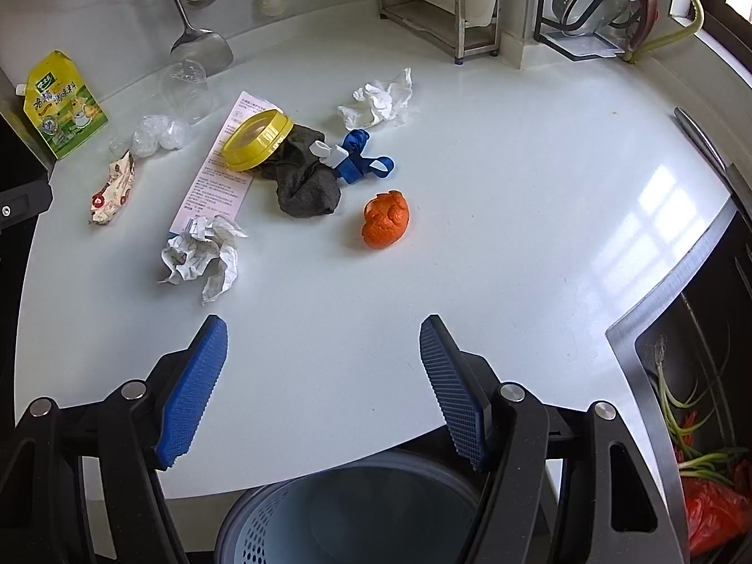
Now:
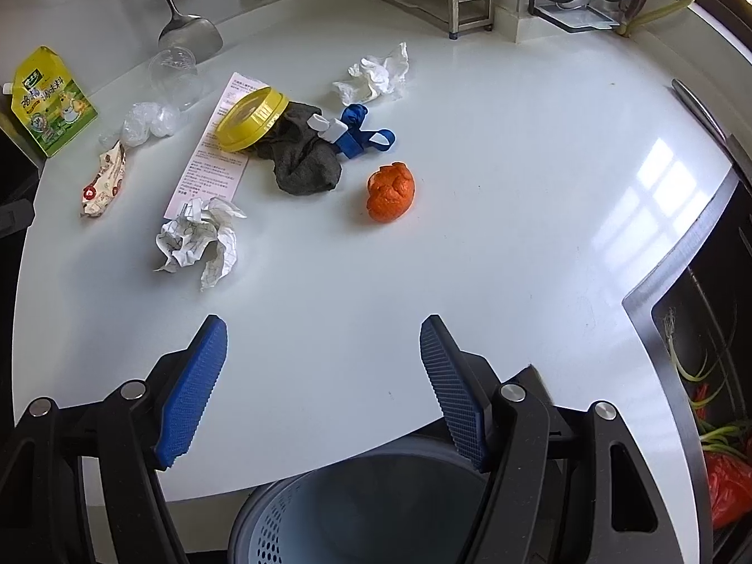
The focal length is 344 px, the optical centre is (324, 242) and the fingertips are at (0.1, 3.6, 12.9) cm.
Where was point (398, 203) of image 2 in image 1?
[392, 231]
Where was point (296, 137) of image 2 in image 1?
[299, 161]
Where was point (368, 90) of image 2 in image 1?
[371, 116]
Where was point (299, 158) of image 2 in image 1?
[301, 181]
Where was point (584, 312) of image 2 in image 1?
[566, 342]
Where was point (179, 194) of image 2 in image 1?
[185, 209]
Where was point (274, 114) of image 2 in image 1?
[280, 136]
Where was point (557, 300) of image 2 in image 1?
[541, 328]
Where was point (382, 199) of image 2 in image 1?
[377, 227]
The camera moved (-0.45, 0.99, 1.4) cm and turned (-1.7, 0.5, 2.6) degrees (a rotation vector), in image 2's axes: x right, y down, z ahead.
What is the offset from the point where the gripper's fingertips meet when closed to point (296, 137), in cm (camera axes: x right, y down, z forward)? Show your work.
Match in image 1: (299, 161)
Lens distortion: too large to triangulate
Depth ≈ 28.0 cm
Right of the camera ≈ -2.4 cm
Down from the camera ≈ -8.8 cm
Offset = (right, down, depth) - fingertips = (-2.4, -8.8, 28.0) - (0.1, 3.6, 12.9) = (-2.5, -12.4, 15.1) cm
Between the fingers? no
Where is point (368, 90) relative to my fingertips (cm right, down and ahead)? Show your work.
Match in image 1: (371, 116)
Lens distortion: too large to triangulate
Depth ≈ 31.6 cm
Right of the camera ≈ 4.4 cm
Down from the camera ≈ -15.1 cm
Offset = (right, down, depth) - fingertips = (4.4, -15.1, 31.6) - (0.1, 3.6, 12.9) = (4.3, -18.7, 18.7) cm
Between the fingers? no
